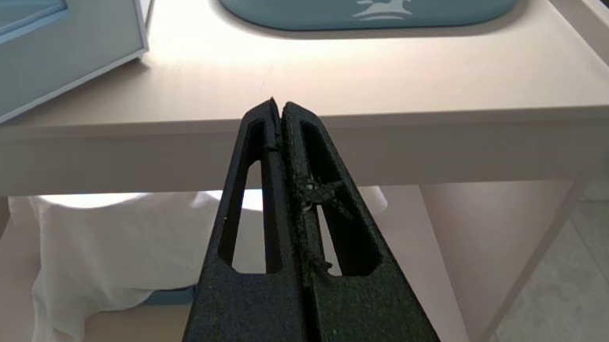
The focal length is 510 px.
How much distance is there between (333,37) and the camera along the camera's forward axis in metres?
0.52

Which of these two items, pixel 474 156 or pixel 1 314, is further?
pixel 1 314

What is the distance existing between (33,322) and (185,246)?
0.32 m

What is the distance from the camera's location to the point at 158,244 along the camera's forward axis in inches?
28.39

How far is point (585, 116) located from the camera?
1.539ft

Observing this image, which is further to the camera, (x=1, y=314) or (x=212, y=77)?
(x=1, y=314)

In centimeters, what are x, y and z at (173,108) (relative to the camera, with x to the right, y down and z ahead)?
(-11.5, -5.5, 43.6)

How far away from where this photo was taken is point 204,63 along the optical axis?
0.48 meters

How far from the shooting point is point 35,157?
44.0 centimetres

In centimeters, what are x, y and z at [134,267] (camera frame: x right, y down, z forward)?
(-25.2, 14.4, 74.1)

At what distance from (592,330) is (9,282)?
1.27 m

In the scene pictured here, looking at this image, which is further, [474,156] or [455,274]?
[455,274]

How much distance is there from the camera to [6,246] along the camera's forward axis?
0.88 meters

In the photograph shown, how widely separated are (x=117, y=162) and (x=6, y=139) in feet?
0.32

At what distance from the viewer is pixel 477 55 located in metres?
0.51

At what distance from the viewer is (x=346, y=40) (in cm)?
51.4

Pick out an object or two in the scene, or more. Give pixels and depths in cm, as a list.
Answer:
- blue-grey tray (369, 5): 50.8 cm

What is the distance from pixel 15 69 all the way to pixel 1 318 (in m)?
0.59
